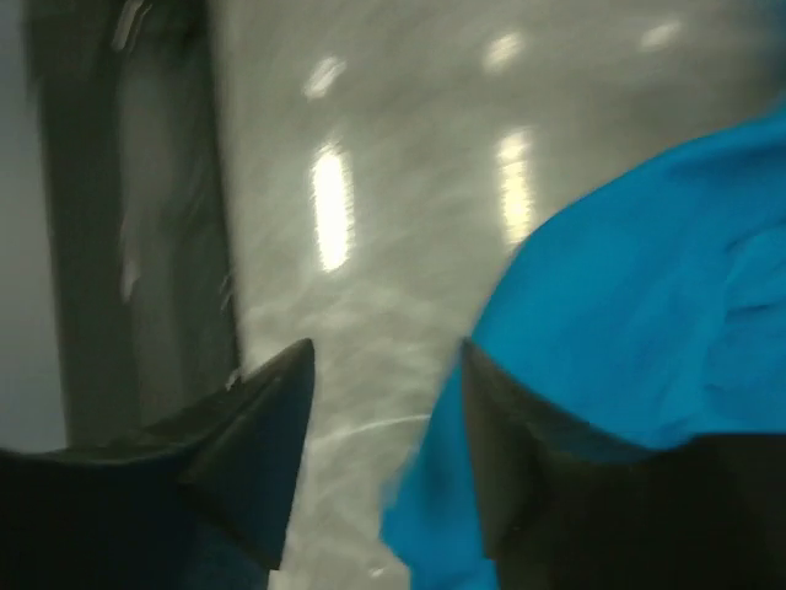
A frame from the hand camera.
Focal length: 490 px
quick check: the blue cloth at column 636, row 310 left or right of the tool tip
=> Easy: right.
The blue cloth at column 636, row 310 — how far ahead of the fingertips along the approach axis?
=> It's 3.6 inches.
